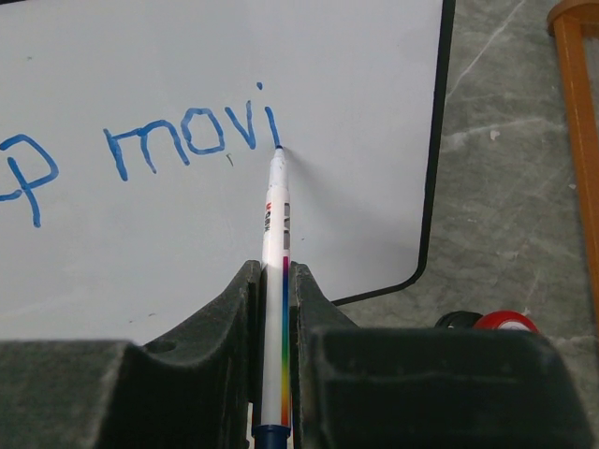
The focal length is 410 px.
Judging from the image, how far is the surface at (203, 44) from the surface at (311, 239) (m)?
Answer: 0.120 m
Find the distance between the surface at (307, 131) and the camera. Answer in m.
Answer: 0.195 m
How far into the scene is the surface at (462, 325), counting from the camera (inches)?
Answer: 11.0 in
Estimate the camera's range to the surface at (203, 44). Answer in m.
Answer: 0.162 m
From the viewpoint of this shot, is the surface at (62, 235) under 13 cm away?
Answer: no
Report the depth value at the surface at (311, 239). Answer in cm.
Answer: 23.8 cm
